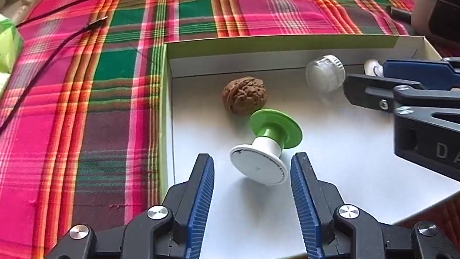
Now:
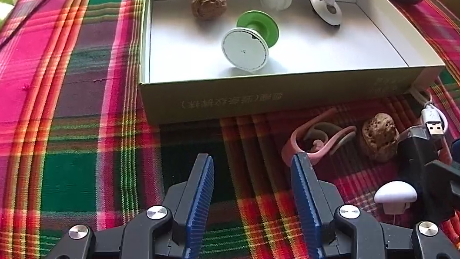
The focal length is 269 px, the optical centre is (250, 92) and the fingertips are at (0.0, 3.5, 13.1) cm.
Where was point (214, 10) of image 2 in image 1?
[251, 108]
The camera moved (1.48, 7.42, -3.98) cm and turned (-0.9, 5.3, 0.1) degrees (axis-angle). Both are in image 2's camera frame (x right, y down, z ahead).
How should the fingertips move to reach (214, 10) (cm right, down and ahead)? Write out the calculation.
In image 1: (251, 108)
Lens distortion: small
With the camera's turn undone = (251, 108) rotated by (0.9, -5.3, -0.1) degrees = (226, 104)
Parallax in y = 104 - 10 = 94 px
Pixels from centre = 104 - 92 = 12 px
Depth = (focal length * move down - pixels from centre * move ahead) / parallax = (269 * 7.42 - 12 * (-3.98)) / 94 = (1995.98 - (-47.76)) / 94 = 2043.74 / 94 = 21.7 cm
Right of the camera ≈ -3.1 cm
Down from the camera ≈ -6.9 cm
Offset = (right, down, depth) - fingertips = (-3.1, -6.9, 21.7) - (0.0, 3.5, 13.1) = (-3.1, -10.4, 8.6) cm
Would the fingertips close on that exact spot? no
